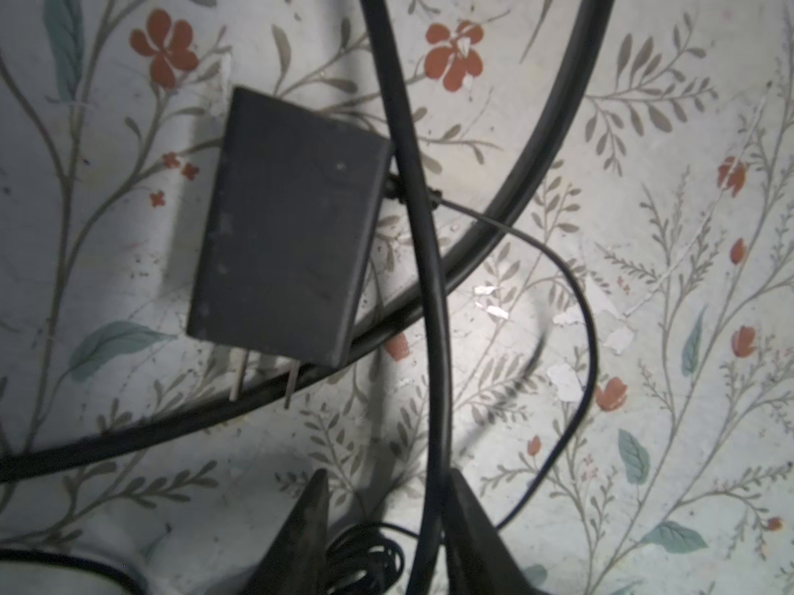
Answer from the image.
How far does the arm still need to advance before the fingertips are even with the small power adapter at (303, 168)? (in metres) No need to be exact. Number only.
0.01
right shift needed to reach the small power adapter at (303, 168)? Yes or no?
no
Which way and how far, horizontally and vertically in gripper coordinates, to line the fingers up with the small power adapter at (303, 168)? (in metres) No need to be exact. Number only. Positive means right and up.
-0.02, 0.08
